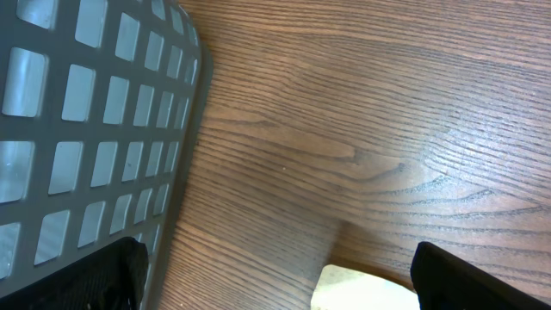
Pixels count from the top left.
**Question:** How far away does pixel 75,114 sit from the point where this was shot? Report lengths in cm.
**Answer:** around 13 cm

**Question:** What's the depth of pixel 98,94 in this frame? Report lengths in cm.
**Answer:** around 14 cm

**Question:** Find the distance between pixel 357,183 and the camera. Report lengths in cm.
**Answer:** around 23 cm

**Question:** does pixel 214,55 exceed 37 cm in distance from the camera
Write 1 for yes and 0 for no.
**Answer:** 0

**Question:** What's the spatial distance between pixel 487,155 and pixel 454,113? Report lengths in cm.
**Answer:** around 4 cm

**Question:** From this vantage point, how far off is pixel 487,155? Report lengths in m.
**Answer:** around 0.20 m

